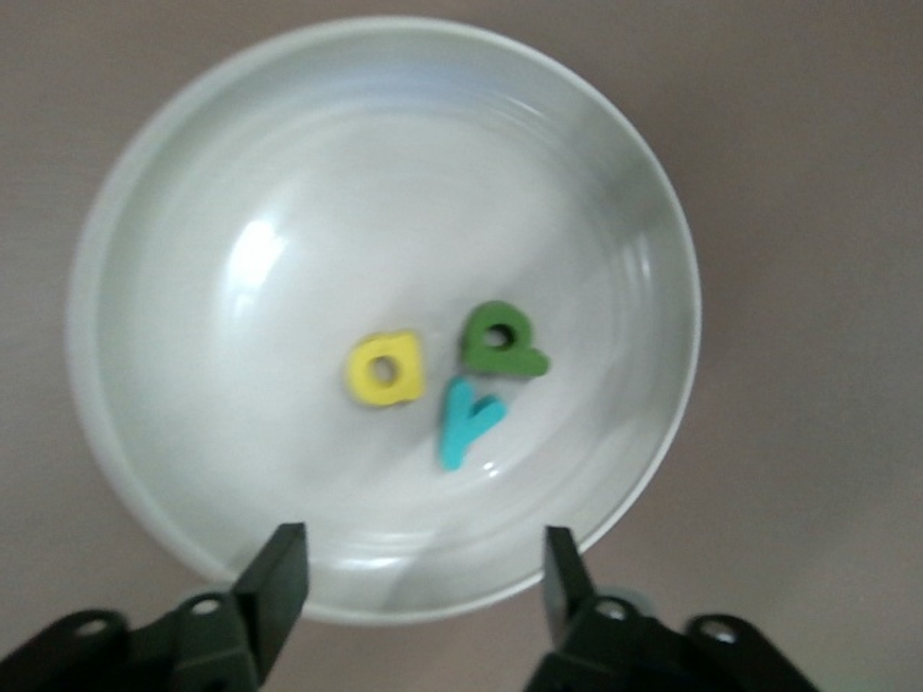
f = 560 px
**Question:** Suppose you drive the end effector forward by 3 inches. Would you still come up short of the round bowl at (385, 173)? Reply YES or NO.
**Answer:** NO

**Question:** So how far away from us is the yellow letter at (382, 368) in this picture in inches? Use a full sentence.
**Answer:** From the look of it, the yellow letter at (382, 368) is 7.8 inches from the camera.

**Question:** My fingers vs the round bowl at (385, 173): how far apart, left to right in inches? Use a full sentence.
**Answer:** To line the gripper up with the round bowl at (385, 173), it needs to move 0.6 inches to the left.

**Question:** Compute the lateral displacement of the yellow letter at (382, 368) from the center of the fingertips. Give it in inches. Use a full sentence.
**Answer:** To line the gripper up with the yellow letter at (382, 368), it needs to move 0.7 inches to the left.

